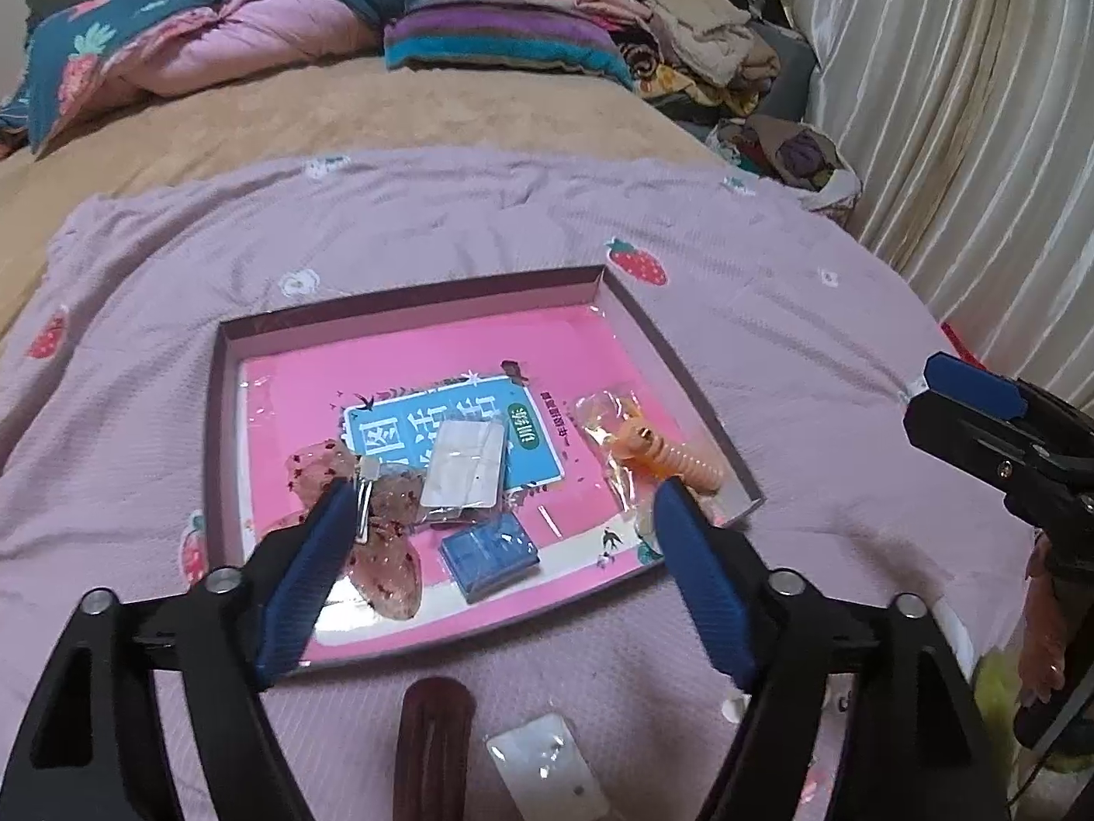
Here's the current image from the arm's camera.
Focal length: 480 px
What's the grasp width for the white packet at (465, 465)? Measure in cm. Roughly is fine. 4cm
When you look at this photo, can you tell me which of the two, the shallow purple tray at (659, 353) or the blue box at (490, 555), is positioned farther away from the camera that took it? The shallow purple tray
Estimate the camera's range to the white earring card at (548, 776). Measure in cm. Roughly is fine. 16cm
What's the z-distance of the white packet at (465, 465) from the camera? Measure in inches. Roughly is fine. 10in
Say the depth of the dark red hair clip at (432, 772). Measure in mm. 158mm
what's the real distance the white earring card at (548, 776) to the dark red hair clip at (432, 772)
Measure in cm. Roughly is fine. 5cm
